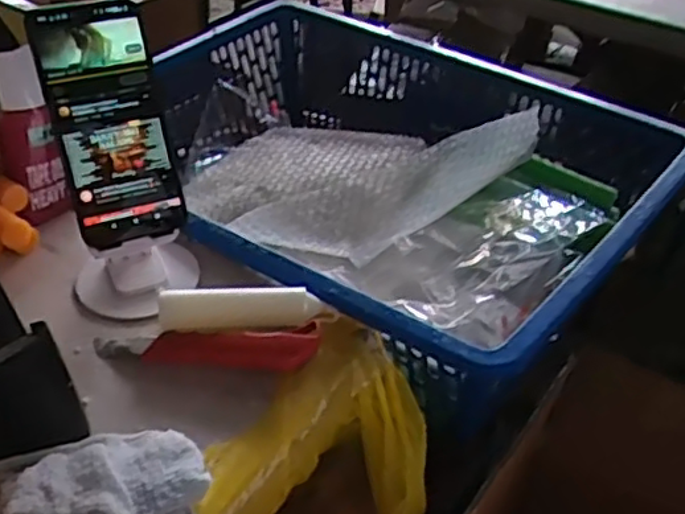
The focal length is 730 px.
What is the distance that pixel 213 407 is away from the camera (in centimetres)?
50.5

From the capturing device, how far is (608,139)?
2.611 ft

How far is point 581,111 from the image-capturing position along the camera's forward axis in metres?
0.802

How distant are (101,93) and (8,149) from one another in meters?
0.146

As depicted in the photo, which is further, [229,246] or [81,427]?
[229,246]

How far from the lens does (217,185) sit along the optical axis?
795 millimetres

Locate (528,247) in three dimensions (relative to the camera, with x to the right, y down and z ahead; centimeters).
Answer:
(17.5, -0.9, 68.8)

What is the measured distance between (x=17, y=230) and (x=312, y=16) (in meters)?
0.552

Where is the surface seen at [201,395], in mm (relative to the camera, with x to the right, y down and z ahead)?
(-98, 97, 511)

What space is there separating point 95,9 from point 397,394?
13.84 inches

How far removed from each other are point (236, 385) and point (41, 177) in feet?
0.857

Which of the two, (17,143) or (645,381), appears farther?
(645,381)

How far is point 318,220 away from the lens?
27.32 inches

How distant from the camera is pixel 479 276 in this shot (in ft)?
2.229

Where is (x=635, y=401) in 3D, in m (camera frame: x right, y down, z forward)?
(0.340, 0.167, 0.845)

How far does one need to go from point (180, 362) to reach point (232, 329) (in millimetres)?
44

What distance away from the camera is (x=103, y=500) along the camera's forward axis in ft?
1.303

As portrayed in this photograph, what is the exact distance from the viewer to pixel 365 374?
1.796ft

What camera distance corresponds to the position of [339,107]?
1.013 m

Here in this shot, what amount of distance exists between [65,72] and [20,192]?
0.149 metres

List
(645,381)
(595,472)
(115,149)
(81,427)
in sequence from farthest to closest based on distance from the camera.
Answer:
(595,472), (645,381), (115,149), (81,427)

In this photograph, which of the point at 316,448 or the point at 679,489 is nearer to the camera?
the point at 316,448

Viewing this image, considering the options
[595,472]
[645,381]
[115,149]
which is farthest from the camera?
[595,472]
